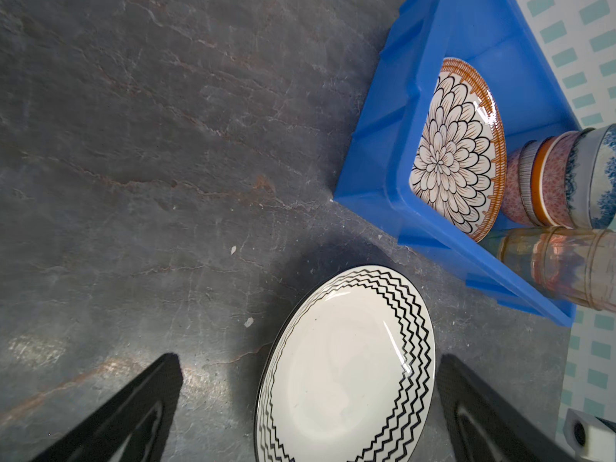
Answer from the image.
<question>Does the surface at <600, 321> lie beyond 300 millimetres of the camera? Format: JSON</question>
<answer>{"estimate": true}</answer>
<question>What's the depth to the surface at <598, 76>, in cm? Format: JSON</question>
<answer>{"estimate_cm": 48.8}</answer>
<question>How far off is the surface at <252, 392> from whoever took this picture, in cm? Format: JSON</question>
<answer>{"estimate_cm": 22.6}</answer>
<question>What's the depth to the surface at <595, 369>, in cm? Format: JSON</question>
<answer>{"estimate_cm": 59.8}</answer>
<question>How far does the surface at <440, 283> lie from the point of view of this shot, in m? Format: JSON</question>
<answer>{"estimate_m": 0.360}</answer>
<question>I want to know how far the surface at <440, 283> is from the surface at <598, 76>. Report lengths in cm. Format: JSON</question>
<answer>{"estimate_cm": 52.5}</answer>
